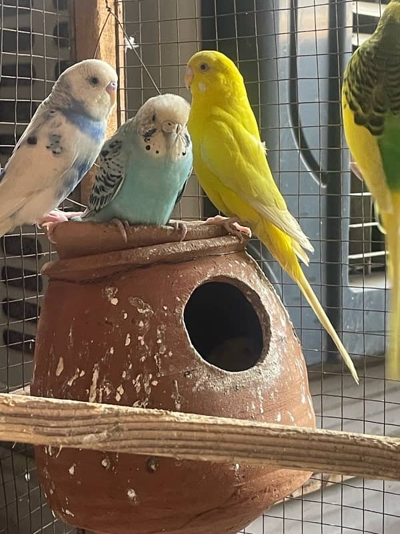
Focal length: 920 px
Camera-to-yellow budgie at (243, 171) range in inches? Return JSON. -> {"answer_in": 17.2}
Determine whether the spot at (304, 161) is positioned at a distance of less than 35 inches from the camera. Return JSON. -> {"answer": true}
Compute the depth of the spot at (68, 430) in camera coordinates. Measure in inches. Return JSON. -> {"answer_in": 11.8}
How far back from the lens is the spot at (394, 190) in inches? Return JSON. -> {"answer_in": 11.4}
Give me the depth of the spot at (225, 125). Measure in inches. Return JSON. -> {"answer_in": 17.6}
What distance separates the yellow budgie at (243, 171) from the spot at (394, 190) in inches? Return JSON. -> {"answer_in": 6.1}
